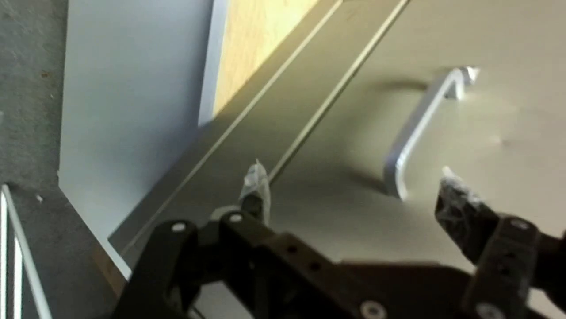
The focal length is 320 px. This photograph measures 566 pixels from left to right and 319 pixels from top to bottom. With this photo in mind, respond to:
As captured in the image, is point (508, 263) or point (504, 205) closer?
point (508, 263)

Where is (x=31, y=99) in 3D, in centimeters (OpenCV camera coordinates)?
(-70.4, -16.8, 90.0)

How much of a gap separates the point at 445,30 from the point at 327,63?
100 millimetres

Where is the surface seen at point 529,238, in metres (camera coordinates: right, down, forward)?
(0.081, 0.026, 0.107)

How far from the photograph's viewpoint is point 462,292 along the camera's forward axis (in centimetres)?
8.5

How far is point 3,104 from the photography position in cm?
86.9

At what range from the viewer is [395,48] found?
27.3 cm

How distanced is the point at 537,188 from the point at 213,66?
279 mm

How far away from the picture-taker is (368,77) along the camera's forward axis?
0.267 m

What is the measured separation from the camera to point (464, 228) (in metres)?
0.137

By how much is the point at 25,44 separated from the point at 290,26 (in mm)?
857

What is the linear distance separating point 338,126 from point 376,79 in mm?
52

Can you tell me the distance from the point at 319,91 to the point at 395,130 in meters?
0.086

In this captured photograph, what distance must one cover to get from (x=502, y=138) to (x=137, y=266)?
197 mm

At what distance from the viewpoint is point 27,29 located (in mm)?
855

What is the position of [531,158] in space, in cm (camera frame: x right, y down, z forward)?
(13.2, -0.1, 17.4)

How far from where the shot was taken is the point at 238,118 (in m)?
0.319

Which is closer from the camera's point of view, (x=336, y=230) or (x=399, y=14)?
(x=336, y=230)

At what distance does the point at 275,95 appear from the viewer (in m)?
0.313

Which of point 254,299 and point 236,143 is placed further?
point 236,143

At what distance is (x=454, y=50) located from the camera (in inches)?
9.53

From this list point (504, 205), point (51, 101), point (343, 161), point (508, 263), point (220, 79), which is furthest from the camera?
point (51, 101)

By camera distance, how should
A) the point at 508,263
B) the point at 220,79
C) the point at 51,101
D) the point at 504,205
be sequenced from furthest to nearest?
the point at 51,101 > the point at 220,79 > the point at 504,205 > the point at 508,263
